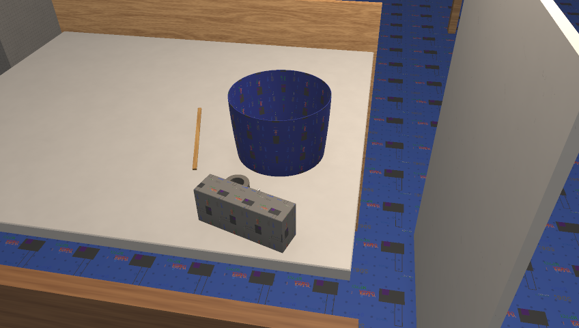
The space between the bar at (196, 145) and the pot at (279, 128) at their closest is 9.3 centimeters.
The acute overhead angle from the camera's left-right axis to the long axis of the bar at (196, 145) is 84 degrees.
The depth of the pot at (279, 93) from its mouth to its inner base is 14.9 centimeters.
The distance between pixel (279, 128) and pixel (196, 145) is 27.3 centimeters.
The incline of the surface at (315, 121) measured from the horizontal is 88 degrees.
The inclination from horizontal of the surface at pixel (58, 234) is 88 degrees.
